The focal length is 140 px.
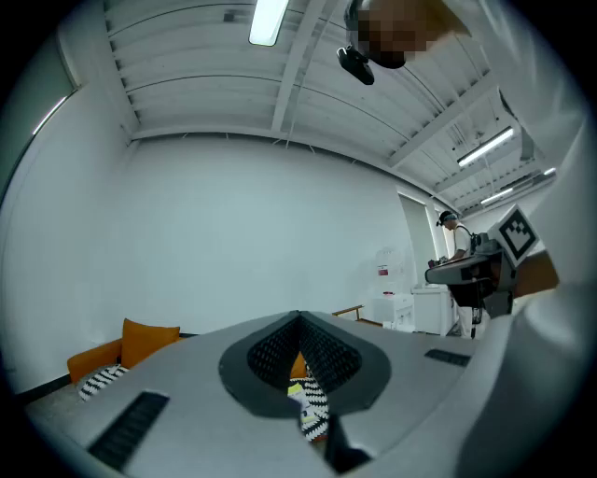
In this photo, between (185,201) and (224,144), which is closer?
(185,201)

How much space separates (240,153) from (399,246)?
98.21 inches

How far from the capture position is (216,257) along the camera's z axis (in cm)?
110.9

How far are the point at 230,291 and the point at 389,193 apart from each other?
8.787 ft

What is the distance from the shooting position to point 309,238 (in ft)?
4.610

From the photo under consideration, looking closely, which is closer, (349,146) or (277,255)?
(277,255)

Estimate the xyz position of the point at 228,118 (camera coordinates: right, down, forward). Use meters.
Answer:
(-0.866, -1.536, 1.328)

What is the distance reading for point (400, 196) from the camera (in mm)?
2509

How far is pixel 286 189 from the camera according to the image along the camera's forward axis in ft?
4.933

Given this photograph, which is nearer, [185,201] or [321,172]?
[185,201]

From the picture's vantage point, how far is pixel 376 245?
1.650 metres

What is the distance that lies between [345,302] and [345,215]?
3.277 feet

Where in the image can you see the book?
(299, 389)

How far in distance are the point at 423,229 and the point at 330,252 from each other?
2677 mm

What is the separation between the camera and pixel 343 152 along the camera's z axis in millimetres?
1793

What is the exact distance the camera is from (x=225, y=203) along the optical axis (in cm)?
126.3

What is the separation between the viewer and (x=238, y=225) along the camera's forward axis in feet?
4.074

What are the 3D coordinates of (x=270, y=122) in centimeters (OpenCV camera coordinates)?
(-33.5, -151.3, 148.6)
